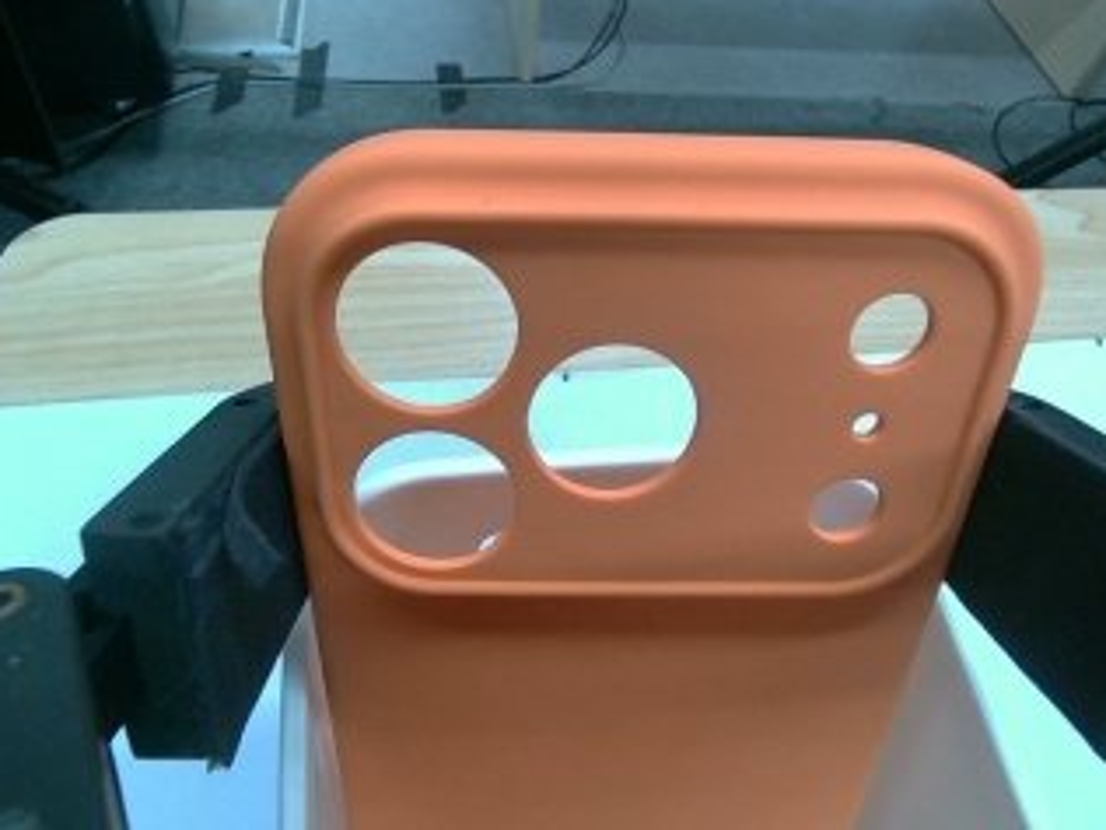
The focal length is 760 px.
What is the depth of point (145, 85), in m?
1.29
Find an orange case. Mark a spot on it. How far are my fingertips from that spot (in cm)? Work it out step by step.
Where the fingertips would meet: pixel (610, 423), depth: about 11.2 cm
Orange case: pixel (631, 674), depth: about 9.2 cm
Forward = object depth - fingertip depth = 9.2 - 11.2 = -2.0 cm
Right of the fingertips: about 0.1 cm
Down from the fingertips: about 3.0 cm
Straight-line distance = sqrt(forward^2 + right^2 + down^2) = sqrt((-2.0)^2 + 0.1^2 + 3.0^2) = 3.6 cm
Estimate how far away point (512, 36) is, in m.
1.51
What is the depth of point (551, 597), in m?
0.09
